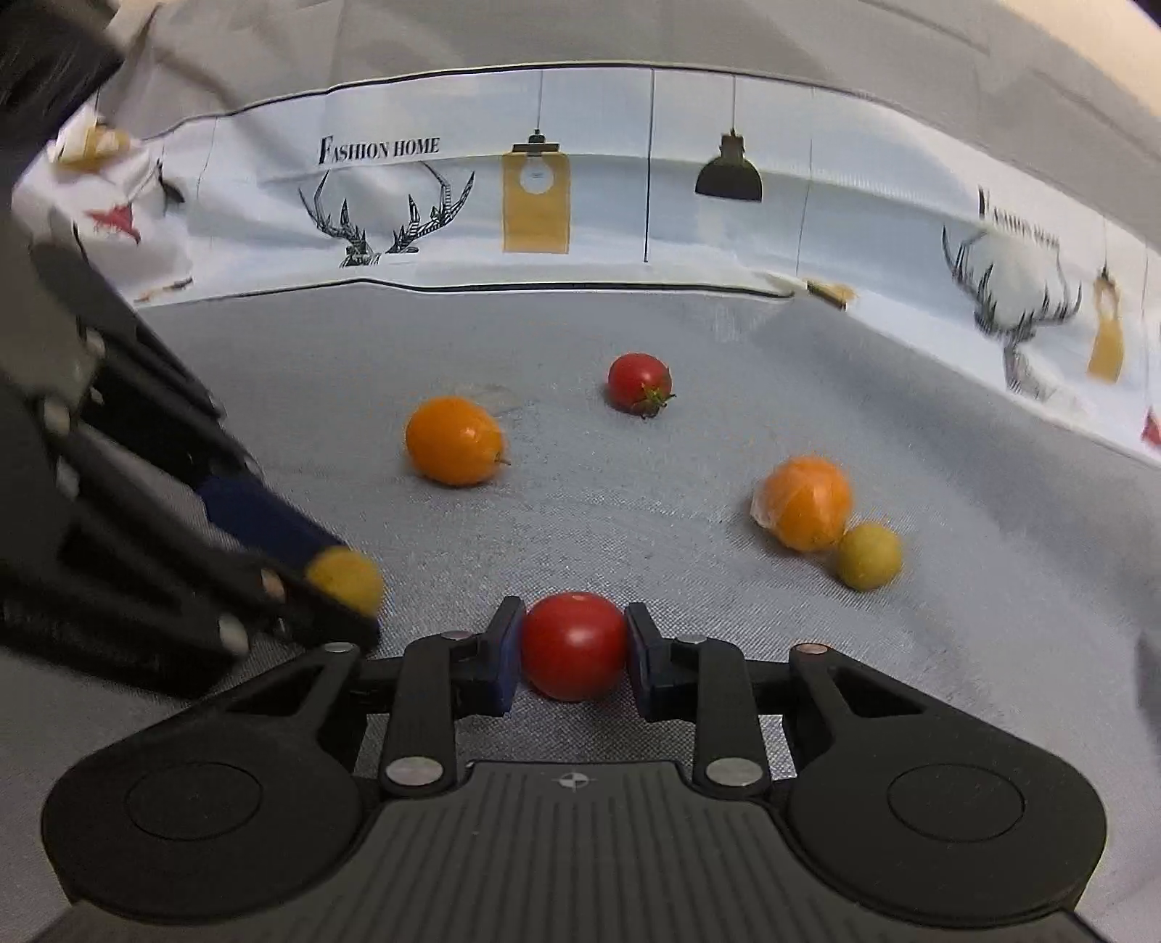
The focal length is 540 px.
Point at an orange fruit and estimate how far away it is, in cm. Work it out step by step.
Position in the image: (453, 440)
Opposite edges: (406, 444), (503, 438)
Size in the image = sqrt((503 - 406)**2 + (444 - 438)**2) = 97 px
Real size ~ 3.9 cm
Depth = focal length * real size / size in the image = 540 * 3.9 / 97 = 21.7 cm
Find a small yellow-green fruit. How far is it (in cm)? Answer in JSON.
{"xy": [868, 561], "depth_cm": 17.8}
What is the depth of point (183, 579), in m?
0.08
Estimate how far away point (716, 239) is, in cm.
42.2
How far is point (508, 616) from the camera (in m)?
0.12
